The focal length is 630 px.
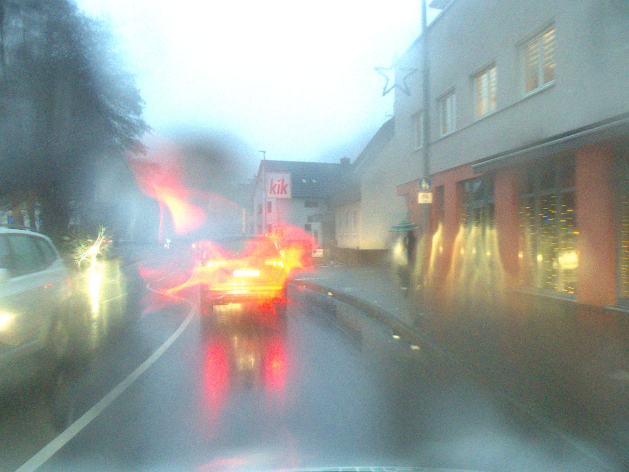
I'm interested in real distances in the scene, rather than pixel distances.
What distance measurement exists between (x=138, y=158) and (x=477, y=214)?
27.3m

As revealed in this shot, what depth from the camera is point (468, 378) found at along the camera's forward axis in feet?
21.7

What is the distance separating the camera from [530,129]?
1429 centimetres

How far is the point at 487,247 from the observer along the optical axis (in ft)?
56.5

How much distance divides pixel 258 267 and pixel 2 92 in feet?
94.7

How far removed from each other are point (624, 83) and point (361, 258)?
24460mm

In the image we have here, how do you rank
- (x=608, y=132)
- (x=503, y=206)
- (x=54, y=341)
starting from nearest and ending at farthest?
(x=54, y=341) → (x=608, y=132) → (x=503, y=206)

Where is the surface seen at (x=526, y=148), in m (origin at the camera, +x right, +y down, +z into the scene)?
(4.72, -1.87, 13.93)

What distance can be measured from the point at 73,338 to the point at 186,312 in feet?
14.2

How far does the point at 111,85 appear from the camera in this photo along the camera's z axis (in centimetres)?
4022

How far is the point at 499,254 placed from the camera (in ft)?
53.1

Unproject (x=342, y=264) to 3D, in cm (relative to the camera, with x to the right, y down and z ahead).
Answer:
(150, 147, 3427)

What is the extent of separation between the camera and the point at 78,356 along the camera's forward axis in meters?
8.19

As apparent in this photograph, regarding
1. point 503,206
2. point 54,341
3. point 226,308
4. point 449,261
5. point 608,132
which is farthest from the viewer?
point 449,261

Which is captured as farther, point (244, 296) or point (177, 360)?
point (244, 296)

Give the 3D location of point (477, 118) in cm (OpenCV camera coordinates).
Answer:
(461, -315, 1774)

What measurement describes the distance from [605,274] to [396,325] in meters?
4.14

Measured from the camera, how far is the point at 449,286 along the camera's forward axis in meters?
19.8

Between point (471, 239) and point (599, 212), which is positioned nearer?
point (599, 212)

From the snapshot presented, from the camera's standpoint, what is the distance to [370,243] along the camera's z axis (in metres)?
34.7

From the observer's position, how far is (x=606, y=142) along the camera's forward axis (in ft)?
37.3

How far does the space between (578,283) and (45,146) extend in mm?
27914

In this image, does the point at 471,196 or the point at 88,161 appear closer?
the point at 471,196
